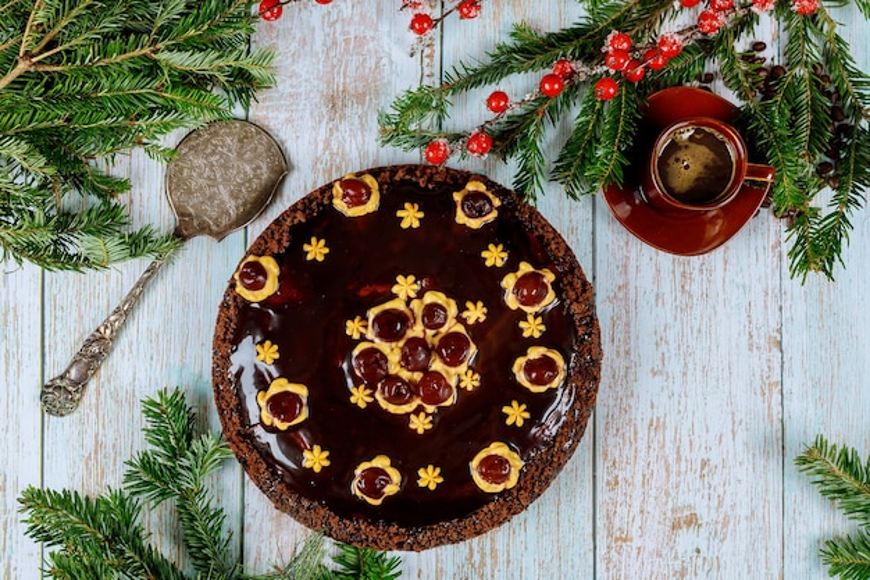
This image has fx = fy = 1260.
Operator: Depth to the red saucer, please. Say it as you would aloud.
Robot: eighty-four centimetres
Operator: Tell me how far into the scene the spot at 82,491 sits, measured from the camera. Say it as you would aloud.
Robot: eighty-eight centimetres
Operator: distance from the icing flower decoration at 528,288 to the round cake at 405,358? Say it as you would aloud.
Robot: nine centimetres
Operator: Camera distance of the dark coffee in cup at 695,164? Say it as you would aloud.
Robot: eighty-two centimetres
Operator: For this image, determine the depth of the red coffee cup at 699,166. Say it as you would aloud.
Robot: eighty-two centimetres
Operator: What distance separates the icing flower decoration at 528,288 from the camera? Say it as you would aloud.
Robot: eighty-one centimetres
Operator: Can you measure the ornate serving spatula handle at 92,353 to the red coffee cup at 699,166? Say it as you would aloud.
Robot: forty-three centimetres
